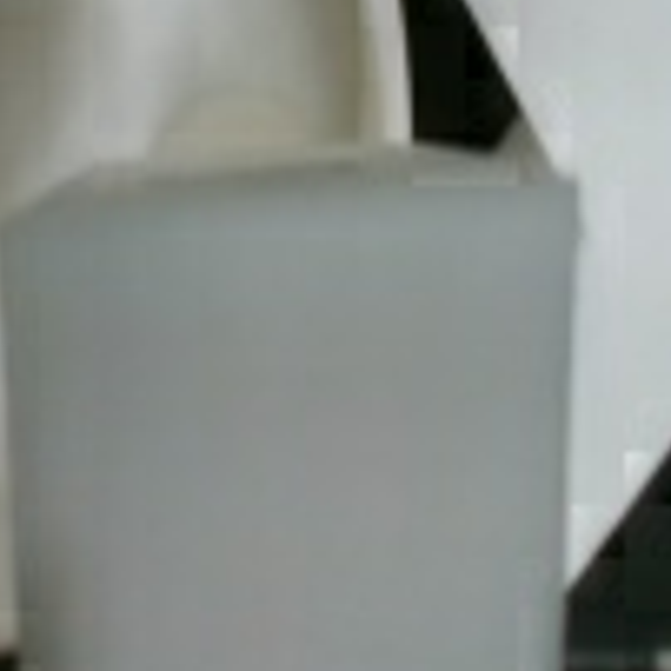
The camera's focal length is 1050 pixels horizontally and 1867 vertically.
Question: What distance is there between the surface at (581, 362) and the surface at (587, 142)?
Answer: 1.6 centimetres

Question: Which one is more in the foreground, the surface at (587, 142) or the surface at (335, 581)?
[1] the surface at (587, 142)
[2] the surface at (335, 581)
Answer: [2]

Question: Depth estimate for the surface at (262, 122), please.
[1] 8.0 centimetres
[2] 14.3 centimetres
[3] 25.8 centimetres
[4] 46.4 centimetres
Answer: [2]

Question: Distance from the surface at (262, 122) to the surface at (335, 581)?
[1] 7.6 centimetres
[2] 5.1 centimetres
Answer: [1]

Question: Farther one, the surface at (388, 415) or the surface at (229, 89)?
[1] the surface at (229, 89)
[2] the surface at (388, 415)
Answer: [1]

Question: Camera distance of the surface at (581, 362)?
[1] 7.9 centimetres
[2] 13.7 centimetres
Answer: [2]

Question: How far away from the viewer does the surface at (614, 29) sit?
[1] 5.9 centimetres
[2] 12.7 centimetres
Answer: [2]

